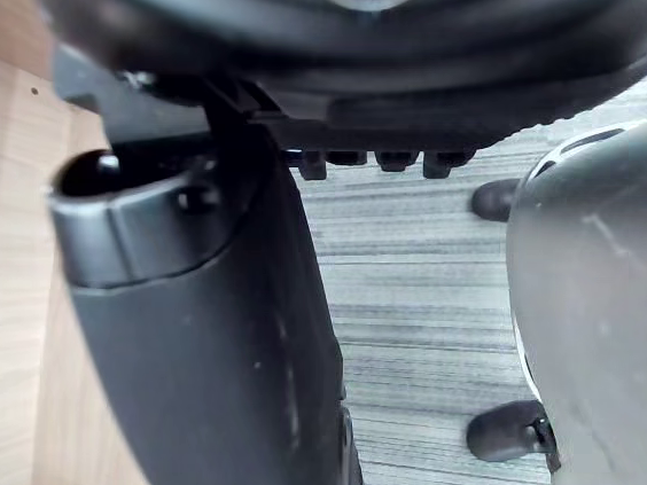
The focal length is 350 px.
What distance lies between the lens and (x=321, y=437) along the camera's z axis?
2.86 inches

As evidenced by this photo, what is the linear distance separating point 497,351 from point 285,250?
593 mm

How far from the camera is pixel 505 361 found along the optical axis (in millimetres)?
543

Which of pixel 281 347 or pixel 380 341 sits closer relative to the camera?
pixel 281 347

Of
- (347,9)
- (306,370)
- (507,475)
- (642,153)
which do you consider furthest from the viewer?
(507,475)

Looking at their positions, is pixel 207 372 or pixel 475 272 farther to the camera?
pixel 475 272

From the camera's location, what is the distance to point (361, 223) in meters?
0.650

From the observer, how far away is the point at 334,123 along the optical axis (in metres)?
0.064

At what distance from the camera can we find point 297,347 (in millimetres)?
65

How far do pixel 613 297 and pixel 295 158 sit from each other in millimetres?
100

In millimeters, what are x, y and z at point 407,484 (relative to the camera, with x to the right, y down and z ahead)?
(141, 406, 573)

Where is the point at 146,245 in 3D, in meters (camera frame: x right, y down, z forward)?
(-0.025, 0.001, 0.050)

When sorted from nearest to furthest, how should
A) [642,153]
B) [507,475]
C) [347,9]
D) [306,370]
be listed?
1. [347,9]
2. [306,370]
3. [642,153]
4. [507,475]

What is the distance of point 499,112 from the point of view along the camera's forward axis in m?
0.059

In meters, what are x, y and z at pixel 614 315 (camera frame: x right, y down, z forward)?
(0.082, 0.021, 0.093)

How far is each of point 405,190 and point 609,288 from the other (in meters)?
0.549

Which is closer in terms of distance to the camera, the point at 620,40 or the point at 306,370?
the point at 620,40

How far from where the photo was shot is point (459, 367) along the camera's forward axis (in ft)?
1.855

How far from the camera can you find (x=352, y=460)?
10.4cm

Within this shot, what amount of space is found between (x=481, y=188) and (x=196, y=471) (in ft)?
1.986

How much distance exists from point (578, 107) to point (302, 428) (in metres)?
0.077

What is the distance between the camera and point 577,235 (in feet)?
0.352

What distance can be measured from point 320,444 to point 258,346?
0.102ft
